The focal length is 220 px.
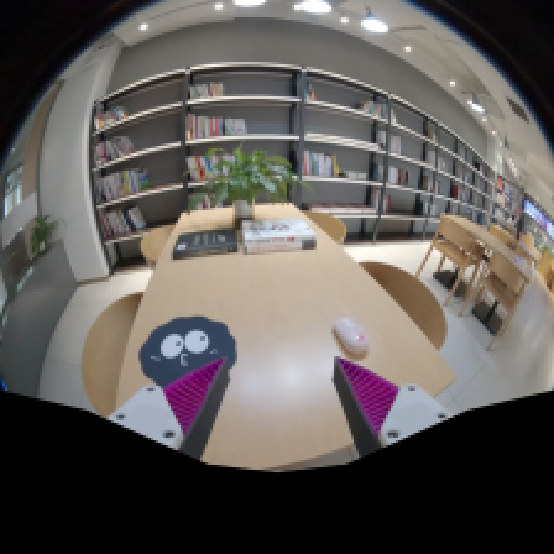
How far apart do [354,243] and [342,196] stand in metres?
0.642

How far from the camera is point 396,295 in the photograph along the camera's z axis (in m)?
0.736

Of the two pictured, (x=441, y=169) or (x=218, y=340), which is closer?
(x=218, y=340)

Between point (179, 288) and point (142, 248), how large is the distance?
0.474 meters

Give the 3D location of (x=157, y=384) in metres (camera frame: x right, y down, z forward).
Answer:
(-0.231, 0.207, 0.328)

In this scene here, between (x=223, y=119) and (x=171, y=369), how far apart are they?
7.550 feet

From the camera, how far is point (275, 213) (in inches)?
46.59

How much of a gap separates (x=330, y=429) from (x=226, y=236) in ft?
2.437

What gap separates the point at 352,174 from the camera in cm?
225.8

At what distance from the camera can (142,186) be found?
1.831m

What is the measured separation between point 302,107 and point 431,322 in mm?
2082

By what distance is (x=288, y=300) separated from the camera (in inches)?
21.97

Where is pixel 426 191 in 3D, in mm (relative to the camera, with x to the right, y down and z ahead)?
(2260, -1283, 2504)

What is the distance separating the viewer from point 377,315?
51.0cm

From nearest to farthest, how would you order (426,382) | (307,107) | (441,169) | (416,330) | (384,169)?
(426,382) → (416,330) → (307,107) → (384,169) → (441,169)

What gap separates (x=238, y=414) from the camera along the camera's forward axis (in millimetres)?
302

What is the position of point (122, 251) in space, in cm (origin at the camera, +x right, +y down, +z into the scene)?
(-200.1, -32.6, 225.0)

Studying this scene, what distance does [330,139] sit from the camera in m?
1.901

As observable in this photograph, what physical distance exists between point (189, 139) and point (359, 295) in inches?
79.91

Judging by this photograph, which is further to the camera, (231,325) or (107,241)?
(107,241)

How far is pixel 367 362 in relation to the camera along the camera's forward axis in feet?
1.289

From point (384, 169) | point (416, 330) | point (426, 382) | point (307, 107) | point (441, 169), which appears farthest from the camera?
point (441, 169)

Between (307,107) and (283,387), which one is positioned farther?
(307,107)
